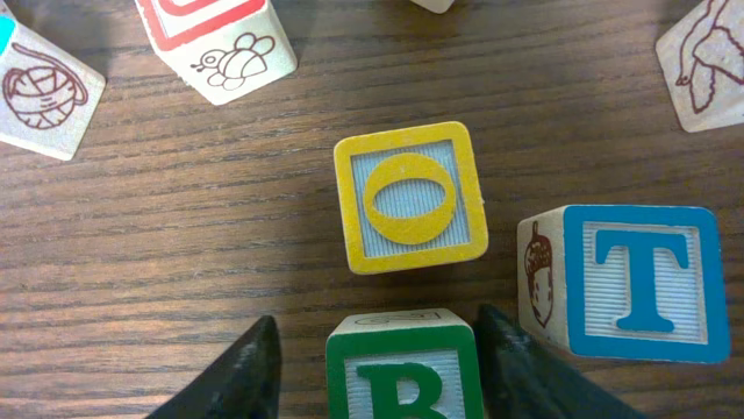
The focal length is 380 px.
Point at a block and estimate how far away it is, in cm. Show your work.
Pixel: (401, 355)
Endpoints: (327, 363), (477, 363)
Apparent size = 477 - 327 = 150 px
Actual size: about 3.0 cm
Distance from the camera = focal length * actual size / apparent size = 380 * 3.0 / 150 = 7.6 cm
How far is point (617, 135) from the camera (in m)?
0.108
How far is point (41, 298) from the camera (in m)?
0.113
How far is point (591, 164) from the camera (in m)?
0.108
